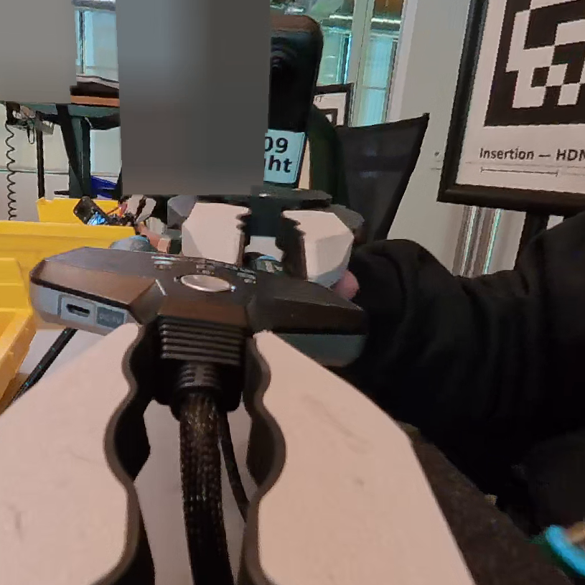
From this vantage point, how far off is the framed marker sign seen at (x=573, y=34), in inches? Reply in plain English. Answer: The framed marker sign seen at (x=573, y=34) appears at a camera distance of 27.3 in.
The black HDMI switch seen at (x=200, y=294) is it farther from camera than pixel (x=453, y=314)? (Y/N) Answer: N.
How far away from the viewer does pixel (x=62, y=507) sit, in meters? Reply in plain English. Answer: From the viewpoint of this photo, pixel (x=62, y=507) is 0.072 m away.
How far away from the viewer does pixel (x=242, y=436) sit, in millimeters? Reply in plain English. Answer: The depth of pixel (x=242, y=436) is 449 mm.
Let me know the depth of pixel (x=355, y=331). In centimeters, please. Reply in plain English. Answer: The camera sees pixel (x=355, y=331) at a depth of 17.8 cm.
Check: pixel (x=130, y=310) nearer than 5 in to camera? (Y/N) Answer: N.
